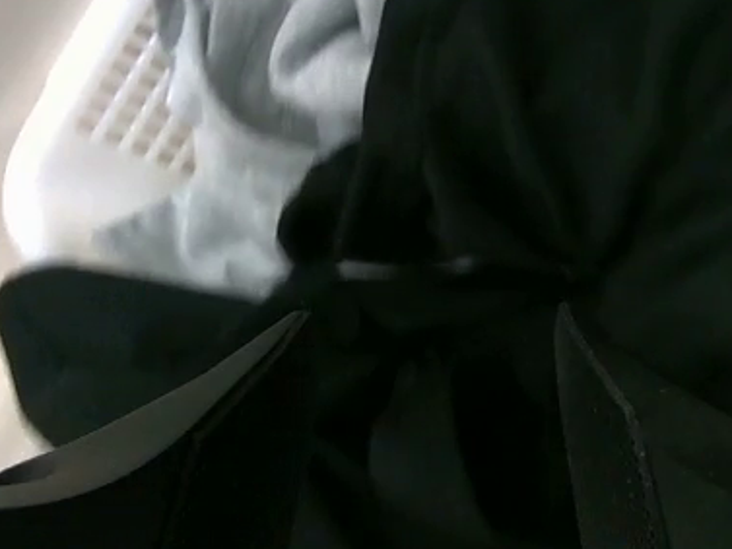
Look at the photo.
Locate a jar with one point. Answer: There isn't a jar in this view.
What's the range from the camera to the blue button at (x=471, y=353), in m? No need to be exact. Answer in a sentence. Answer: I'd need a view that shows the blue button, and this one doesn't.
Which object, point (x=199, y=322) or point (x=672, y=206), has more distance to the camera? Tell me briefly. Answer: Point (x=199, y=322).
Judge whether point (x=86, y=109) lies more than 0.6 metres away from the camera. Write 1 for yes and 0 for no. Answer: 0
